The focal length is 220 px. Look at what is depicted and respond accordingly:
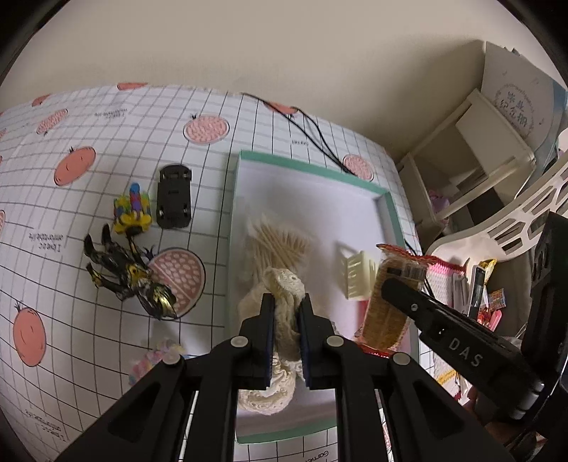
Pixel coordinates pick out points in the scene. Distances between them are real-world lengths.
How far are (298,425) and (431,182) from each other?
0.670 meters

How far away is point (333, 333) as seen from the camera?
86mm

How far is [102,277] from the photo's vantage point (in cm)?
13.1

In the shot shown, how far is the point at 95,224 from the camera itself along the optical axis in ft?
0.537

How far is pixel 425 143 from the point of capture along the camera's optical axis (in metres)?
0.419

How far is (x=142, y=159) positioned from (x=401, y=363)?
29.8 centimetres

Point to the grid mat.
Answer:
(107, 142)

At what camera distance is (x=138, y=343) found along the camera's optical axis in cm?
14.6

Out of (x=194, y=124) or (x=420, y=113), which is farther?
(x=420, y=113)

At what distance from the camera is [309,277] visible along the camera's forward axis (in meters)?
0.229

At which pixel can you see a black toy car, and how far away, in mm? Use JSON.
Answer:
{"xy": [174, 195], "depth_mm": 184}

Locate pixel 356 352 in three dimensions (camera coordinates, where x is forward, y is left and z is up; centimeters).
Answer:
(7.1, -2.8, -4.0)

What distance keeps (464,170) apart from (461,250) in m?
0.344

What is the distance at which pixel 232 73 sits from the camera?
0.996 feet

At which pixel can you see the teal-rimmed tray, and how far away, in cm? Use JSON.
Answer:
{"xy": [391, 213], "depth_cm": 29.5}

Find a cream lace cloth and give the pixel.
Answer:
(284, 320)

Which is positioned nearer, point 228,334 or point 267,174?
point 228,334

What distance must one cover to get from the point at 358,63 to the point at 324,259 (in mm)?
368

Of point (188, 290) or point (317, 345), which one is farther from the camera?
point (188, 290)

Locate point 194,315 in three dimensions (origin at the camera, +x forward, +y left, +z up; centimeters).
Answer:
(17.6, 7.9, -6.3)

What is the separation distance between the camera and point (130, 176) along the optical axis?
198mm
